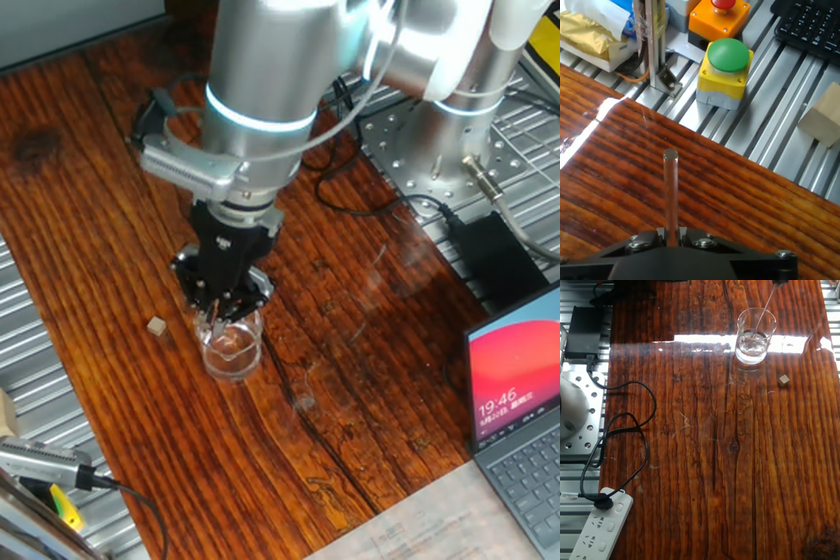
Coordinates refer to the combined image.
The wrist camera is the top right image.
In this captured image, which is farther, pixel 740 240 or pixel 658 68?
pixel 658 68

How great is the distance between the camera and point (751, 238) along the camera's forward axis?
474 millimetres

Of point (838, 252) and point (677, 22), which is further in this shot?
point (677, 22)

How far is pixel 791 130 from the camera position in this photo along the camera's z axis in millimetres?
558

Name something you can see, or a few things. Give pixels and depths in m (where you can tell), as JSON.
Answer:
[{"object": "green button box", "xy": [726, 69], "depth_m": 0.496}, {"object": "rod", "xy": [670, 190]}]

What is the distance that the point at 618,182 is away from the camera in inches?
19.28

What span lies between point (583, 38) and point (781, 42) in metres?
0.343

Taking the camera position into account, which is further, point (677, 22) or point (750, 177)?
point (677, 22)

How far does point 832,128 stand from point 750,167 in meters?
0.128

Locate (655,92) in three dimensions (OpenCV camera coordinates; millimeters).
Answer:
(-72, -76, 565)

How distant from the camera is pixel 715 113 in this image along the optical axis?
0.558m

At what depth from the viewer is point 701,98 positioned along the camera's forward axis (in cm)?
55.4

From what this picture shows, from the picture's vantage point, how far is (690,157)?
0.517 meters

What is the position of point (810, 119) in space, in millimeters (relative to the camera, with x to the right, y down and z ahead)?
(164, -31, 533)

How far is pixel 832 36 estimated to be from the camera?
629mm

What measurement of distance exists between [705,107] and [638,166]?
0.145m

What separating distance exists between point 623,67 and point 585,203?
0.742 feet

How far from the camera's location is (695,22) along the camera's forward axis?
0.567 metres
